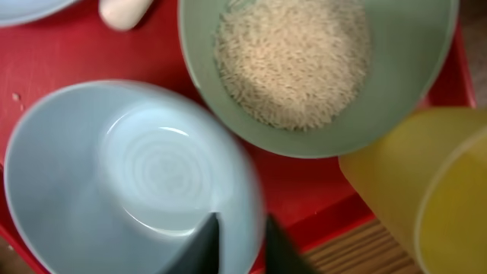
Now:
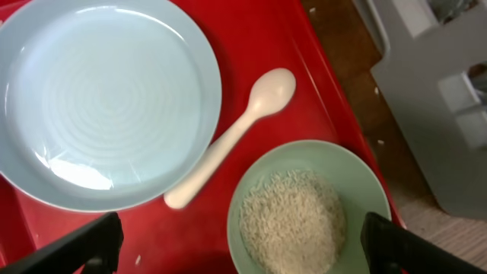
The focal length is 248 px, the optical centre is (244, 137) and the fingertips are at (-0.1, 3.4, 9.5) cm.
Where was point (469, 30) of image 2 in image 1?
out of view
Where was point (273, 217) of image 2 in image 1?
[264, 42]
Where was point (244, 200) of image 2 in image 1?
[221, 21]
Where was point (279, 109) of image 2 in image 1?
out of view
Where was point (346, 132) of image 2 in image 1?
out of view
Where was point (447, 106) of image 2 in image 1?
out of view
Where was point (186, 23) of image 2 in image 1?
out of view
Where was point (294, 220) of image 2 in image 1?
[294, 45]
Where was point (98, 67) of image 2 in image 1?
out of view
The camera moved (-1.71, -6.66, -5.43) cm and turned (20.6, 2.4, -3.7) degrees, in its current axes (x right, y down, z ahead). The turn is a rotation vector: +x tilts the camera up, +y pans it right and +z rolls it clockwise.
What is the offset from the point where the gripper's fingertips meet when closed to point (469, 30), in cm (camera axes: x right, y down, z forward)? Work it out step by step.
Same point in image 1: out of view, so can't triangulate
Estimated depth: about 15.9 cm
Right of the camera: about 14.6 cm
Down from the camera: about -7.0 cm
From the fingertips = (right, down, depth) - fingertips = (14.6, -7.0, 15.9) - (-0.1, 3.4, 9.5) = (14.7, -10.4, 6.4) cm
Is that point where the fingertips would close? no
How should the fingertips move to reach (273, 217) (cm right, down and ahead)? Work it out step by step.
Same point in image 1: (264, 42)
Lens distortion: small
With the camera's turn undone = (264, 42) rotated by (-20.6, -2.4, 3.7) degrees = (255, 137)
Parallax in y = 137 - 217 = -80 px
Pixels from centre = 137 - 137 = 0 px
Depth = (focal length * move down - pixels from centre * move ahead) / parallax = (248 * (-6.66) - 0 * (-5.43)) / (-80) = (-1651.68 - 0) / (-80) = -1651.68 / (-80) = 20.6 cm
Right of the camera = (x - centre x) * depth / focal length = (273 - 244) * 20.6 / 248 = 2.4 cm
Down from the camera = (y - centre y) * depth / focal length = (217 - 137) * 20.6 / 248 = 6.6 cm
From the fingertips = (right, down, depth) - fingertips = (2.4, 6.6, 20.6) - (-0.1, 3.4, 9.5) = (2.5, 3.2, 11.1) cm
Is that point where the fingertips would close? no
